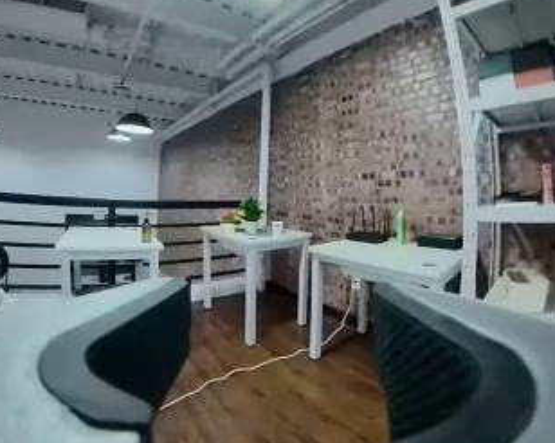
What's the depth of the spot at pixel column 364, row 4 in this frame, in feet? Reply in plain English.
=> The distance between the lens and the spot at pixel column 364, row 4 is 5.5 ft.
What's the depth of the spot at pixel column 217, row 249 in this frame, in feet? Reply in plain English.
=> From where the picture was taken, the spot at pixel column 217, row 249 is about 11.5 ft away.
Of the spot at pixel column 172, row 146 and the spot at pixel column 352, row 51, which one is farther from the camera? Reply in plain English.
=> Given the spot at pixel column 352, row 51 and the spot at pixel column 172, row 146, the farther one from the lens is the spot at pixel column 172, row 146.
Looking at this photo, is the spot at pixel column 285, row 144 or the spot at pixel column 67, row 98 farther from where the picture was taken? Reply in plain English.
=> Comparing the spot at pixel column 67, row 98 and the spot at pixel column 285, row 144, the more distant object is the spot at pixel column 67, row 98.
Give me the depth of the spot at pixel column 33, row 69. Give it in feet. Reply in plain English.
=> The estimated depth of the spot at pixel column 33, row 69 from the camera is 10.4 ft.
How far is it from the spot at pixel column 67, row 98 over to the spot at pixel column 217, row 249, in feet? Reply in plain English.
=> Going straight from the spot at pixel column 67, row 98 to the spot at pixel column 217, row 249 covers 14.1 ft.
